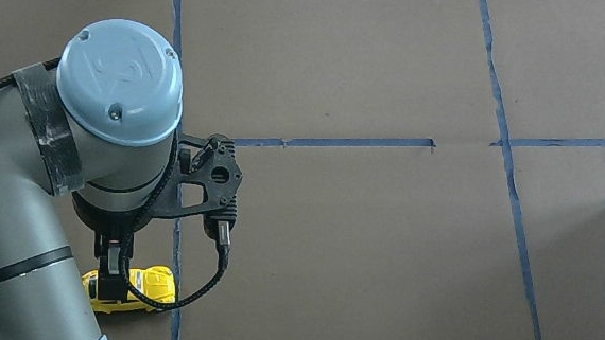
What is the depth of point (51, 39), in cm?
94.6
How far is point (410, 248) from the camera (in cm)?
85.3
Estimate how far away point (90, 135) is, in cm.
45.4
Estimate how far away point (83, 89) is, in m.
0.43
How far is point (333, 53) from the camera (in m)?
0.94
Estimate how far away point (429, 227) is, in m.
0.86
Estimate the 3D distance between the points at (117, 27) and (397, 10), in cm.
63.2
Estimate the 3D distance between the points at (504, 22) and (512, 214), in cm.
27.6
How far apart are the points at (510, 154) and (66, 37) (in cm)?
56.8
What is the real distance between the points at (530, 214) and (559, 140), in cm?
11.1
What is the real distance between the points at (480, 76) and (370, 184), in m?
0.21
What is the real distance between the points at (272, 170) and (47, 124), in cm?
47.9
